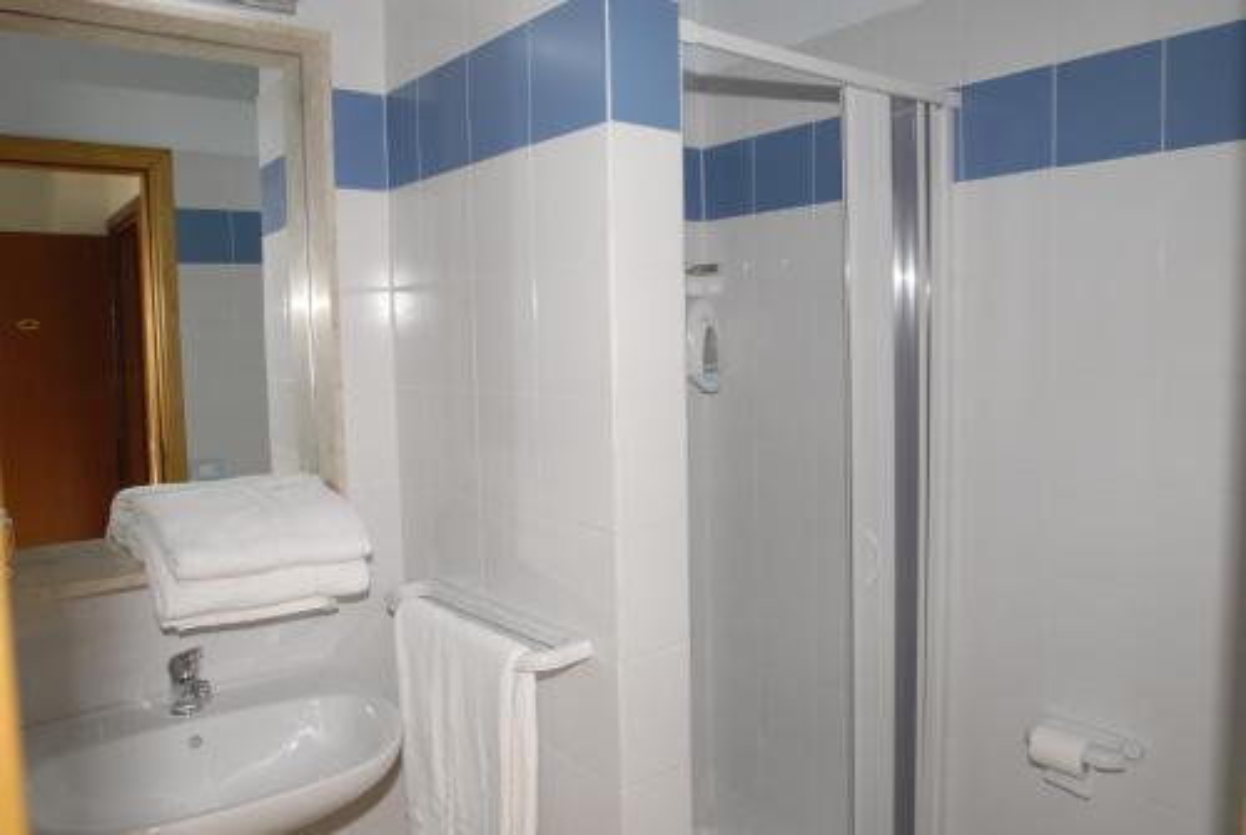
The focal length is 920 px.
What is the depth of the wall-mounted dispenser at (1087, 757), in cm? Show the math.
Edges: (1029, 726), (1142, 759)
Actual size ≈ 21.9 cm
Size in the image = √((1142 - 1029)² + (759 - 726)²) = 118 px
Depth = focal length × actual size / size in the image = 920 × 21.9 / 118 = 170.7 cm
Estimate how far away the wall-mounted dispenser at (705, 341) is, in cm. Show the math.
Edges: (702, 299), (705, 394)
Actual size ≈ 25.3 cm
Size in the image = √((705 - 702)² + (394 - 299)²) = 95 px
Depth = focal length × actual size / size in the image = 920 × 25.3 / 95 = 245.0 cm
